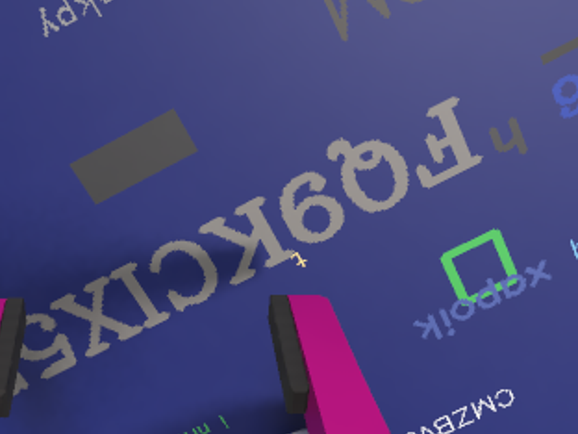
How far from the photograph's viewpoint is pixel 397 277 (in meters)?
0.13

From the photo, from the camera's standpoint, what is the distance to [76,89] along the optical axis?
10.3cm

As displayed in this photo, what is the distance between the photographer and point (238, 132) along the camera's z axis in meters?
0.11

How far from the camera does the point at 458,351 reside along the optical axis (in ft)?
0.46

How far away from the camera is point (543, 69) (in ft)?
0.39

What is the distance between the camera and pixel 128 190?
0.11 meters

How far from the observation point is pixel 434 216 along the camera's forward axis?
0.13 meters

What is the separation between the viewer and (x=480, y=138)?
0.398 feet
